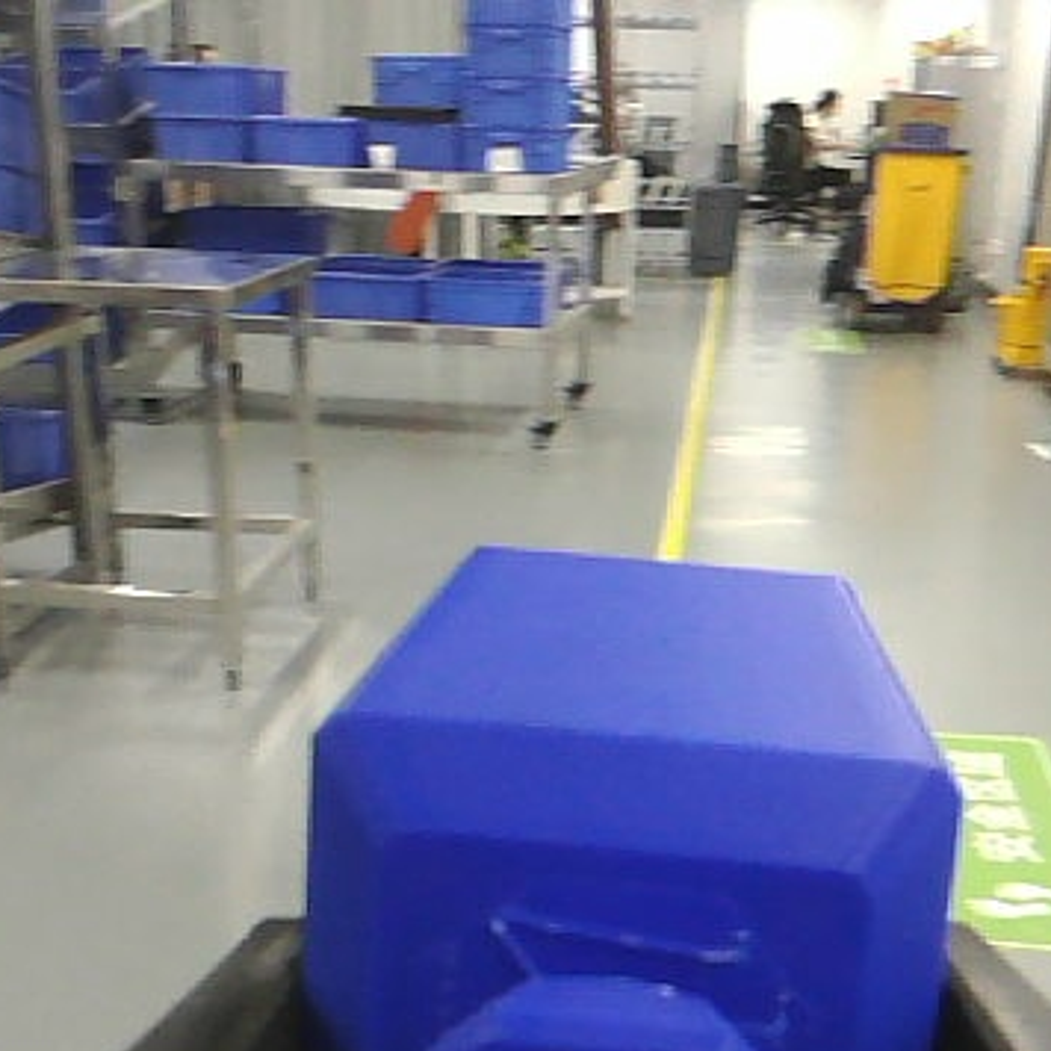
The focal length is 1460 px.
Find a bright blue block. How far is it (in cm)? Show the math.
Location: (636, 804)
Endpoints: (309, 924), (941, 981)
Size in pixels = √((941 - 309)² + (981 - 924)²) = 635 px
True size ≈ 4.7 cm
Distance = focal length · true size / size in pixels = 1460 · 4.7 / 635 = 10.8 cm
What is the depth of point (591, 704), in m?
0.118
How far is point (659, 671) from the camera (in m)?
0.126
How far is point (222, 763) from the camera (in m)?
2.574
